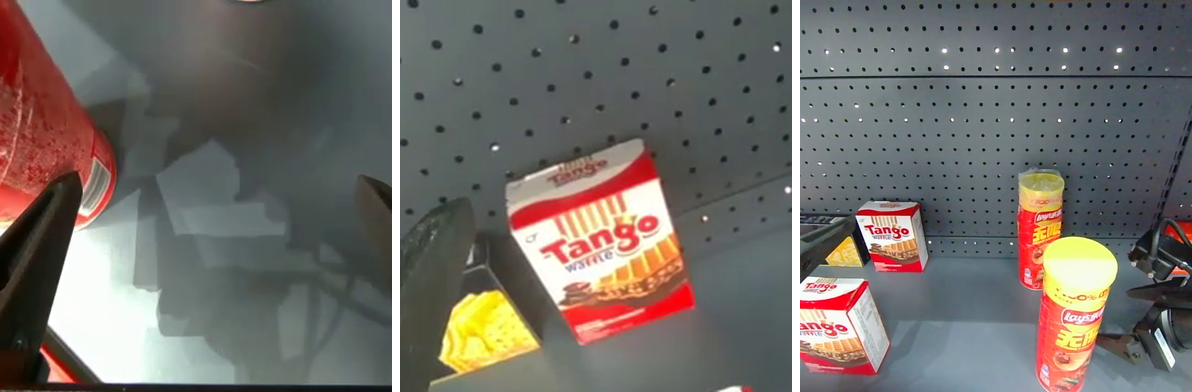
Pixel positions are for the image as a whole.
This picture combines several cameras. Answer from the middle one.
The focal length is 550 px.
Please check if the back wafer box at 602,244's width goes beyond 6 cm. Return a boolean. True
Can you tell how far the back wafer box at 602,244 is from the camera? 36.7 cm.
